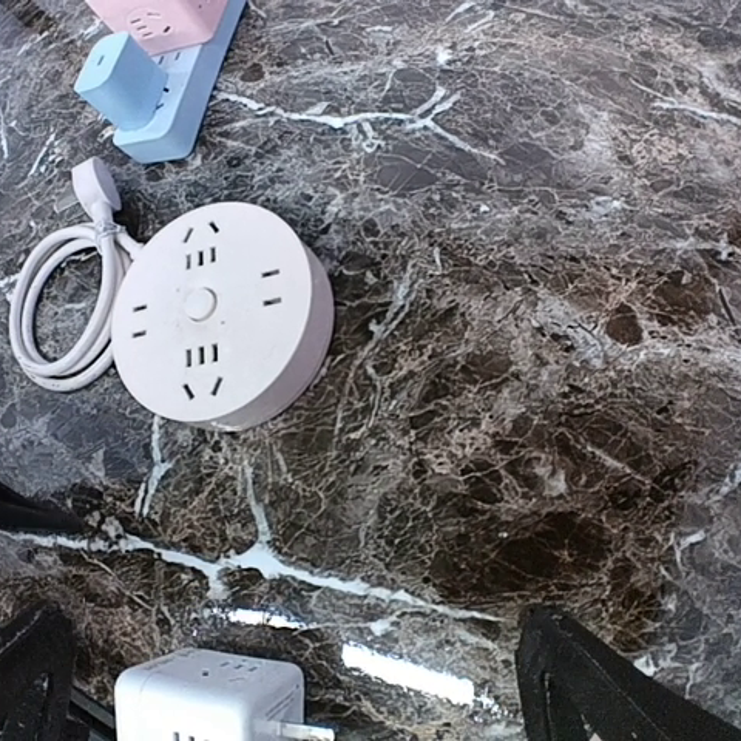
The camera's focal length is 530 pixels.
If every pixel's x were replaced by width minus x, which side would the white socket adapter block at pixel 223,320 land on, right or left?
A: left
B: right
B
If this photo were printed as a transparency, would the white socket adapter block at pixel 223,320 appear on the right or left when viewed face-down?
A: left
B: right
B
Which edge of the photo, left or right, is the blue power strip at pixel 119,77 nearer to?
A: right
B: left
B
